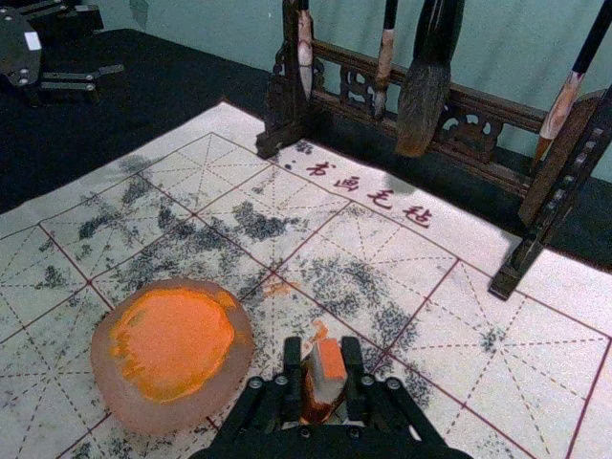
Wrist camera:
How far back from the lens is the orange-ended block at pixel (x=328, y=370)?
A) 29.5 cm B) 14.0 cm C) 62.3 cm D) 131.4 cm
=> B
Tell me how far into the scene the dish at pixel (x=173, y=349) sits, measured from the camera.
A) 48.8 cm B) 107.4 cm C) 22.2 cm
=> C
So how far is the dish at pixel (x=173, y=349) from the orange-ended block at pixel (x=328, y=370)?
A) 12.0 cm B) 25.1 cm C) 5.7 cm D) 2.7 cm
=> A
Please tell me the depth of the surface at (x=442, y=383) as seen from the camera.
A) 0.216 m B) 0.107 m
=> A
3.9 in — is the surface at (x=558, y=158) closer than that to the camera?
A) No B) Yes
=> A
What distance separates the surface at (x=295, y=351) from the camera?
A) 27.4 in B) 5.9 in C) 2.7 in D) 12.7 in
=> B
